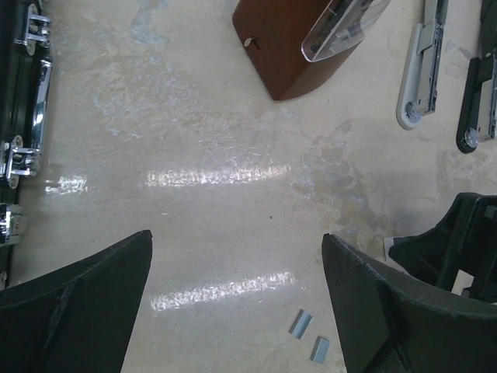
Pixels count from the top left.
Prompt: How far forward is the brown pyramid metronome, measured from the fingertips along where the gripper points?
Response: 18.4 centimetres

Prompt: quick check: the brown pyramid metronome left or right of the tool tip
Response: Right

